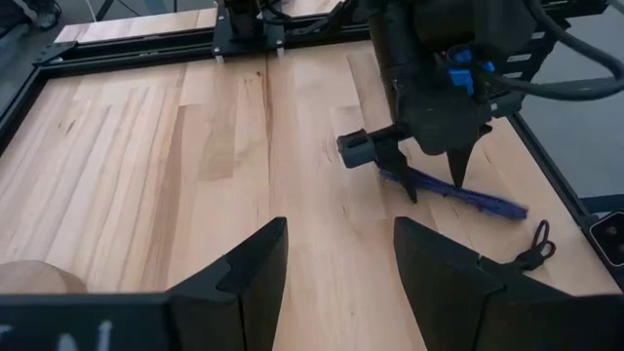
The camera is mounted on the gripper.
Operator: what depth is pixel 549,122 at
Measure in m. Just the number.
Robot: 1.470
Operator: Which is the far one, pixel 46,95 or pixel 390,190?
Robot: pixel 46,95
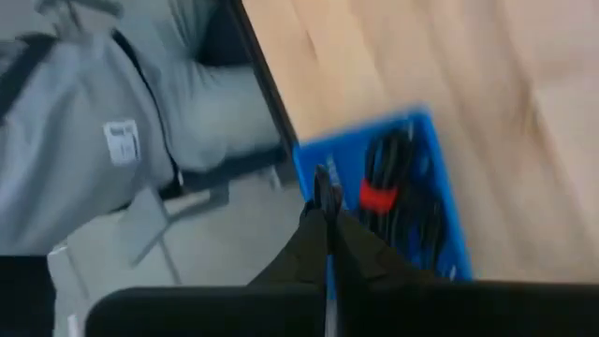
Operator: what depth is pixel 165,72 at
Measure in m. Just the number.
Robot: 0.683
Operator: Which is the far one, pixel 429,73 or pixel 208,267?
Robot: pixel 208,267
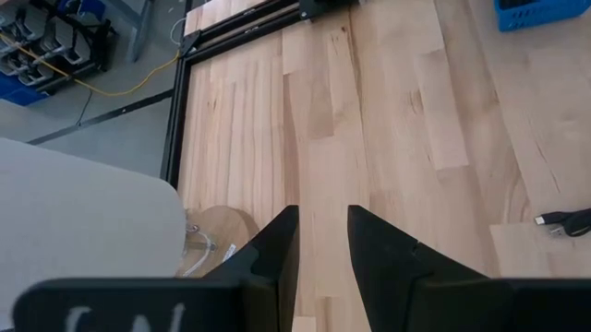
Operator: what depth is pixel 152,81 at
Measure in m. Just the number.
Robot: 2.307
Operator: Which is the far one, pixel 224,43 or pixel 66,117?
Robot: pixel 66,117
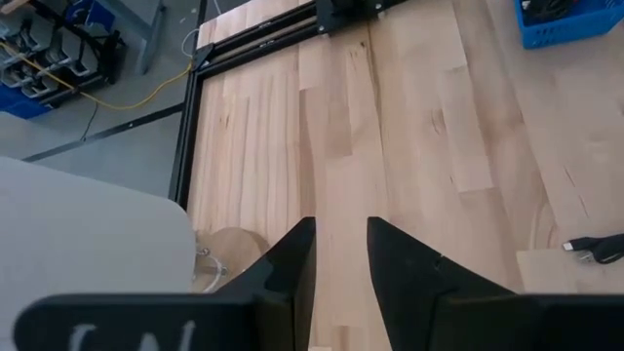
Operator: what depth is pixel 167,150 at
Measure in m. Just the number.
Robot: 2.084
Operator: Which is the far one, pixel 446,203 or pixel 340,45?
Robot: pixel 340,45
